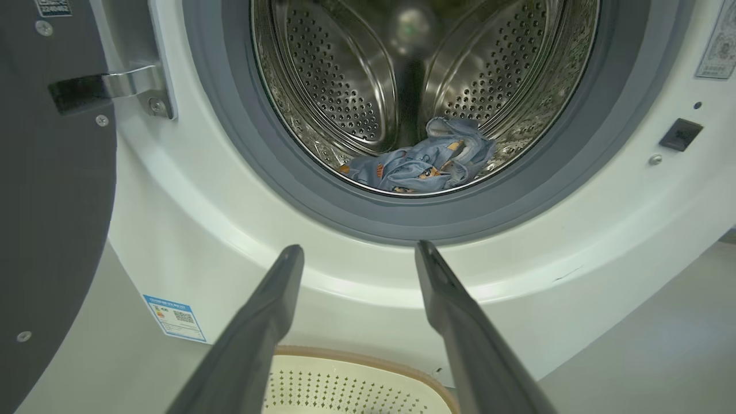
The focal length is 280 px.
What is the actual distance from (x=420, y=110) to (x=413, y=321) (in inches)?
16.61

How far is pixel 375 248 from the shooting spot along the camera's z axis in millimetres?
299

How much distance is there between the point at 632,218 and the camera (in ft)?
0.784

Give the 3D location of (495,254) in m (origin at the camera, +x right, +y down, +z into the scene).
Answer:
(0.130, 0.055, 0.287)

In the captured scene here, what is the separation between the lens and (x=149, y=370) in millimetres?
420

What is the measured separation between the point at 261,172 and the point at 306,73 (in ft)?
1.270

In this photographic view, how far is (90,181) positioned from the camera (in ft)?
0.580

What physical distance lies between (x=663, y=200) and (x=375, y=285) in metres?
0.274

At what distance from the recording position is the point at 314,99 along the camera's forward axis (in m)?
0.589

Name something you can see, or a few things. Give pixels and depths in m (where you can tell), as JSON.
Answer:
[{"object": "blue energy sticker", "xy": [174, 317], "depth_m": 0.390}, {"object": "drum", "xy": [357, 248], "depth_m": 0.301}, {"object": "dark washing machine door", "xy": [52, 218]}]

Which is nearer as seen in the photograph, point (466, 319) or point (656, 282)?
point (466, 319)

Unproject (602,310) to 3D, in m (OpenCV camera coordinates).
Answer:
(0.256, 0.121, 0.299)

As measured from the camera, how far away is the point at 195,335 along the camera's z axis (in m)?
0.422

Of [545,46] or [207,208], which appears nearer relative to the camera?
[207,208]

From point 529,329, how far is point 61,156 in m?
0.446

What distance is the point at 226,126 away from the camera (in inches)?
8.95

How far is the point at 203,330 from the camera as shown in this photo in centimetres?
40.6
